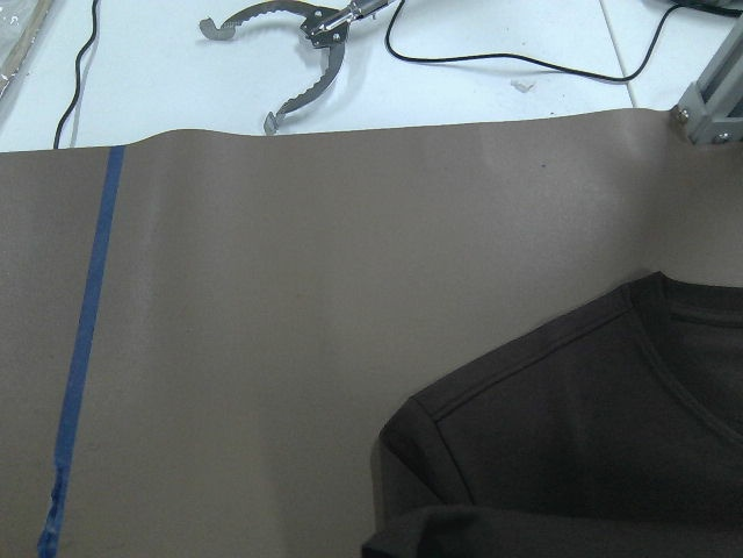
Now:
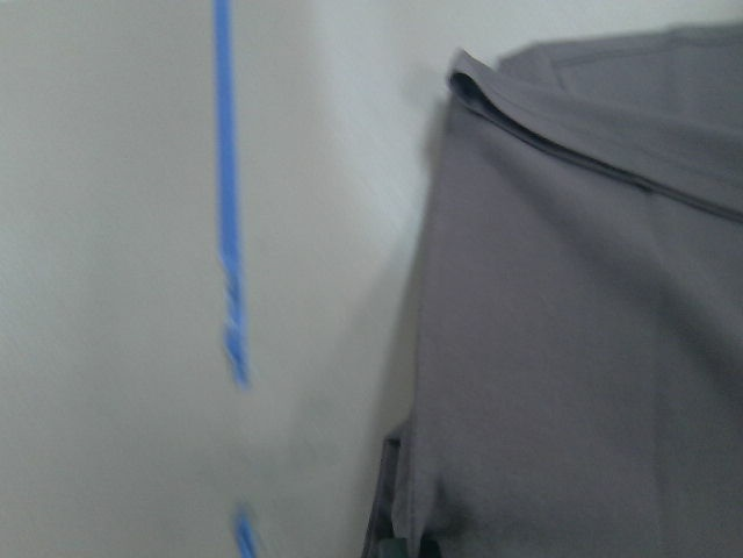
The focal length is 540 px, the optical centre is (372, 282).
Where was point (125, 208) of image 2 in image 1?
out of view
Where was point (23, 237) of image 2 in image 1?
out of view
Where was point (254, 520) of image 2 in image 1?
out of view
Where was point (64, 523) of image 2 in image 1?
out of view
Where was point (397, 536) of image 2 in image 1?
out of view
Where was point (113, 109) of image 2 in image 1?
out of view
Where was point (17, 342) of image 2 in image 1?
out of view
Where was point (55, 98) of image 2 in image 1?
out of view
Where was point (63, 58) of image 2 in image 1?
out of view
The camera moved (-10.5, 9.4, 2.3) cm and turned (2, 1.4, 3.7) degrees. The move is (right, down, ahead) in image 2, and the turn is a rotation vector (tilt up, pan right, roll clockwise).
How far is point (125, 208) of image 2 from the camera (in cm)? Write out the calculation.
Same point in image 1: out of view, so can't triangulate
Estimated depth ≈ 27.8 cm
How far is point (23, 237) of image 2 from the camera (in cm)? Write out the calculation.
Same point in image 1: out of view, so can't triangulate
Estimated depth ≈ 27.3 cm
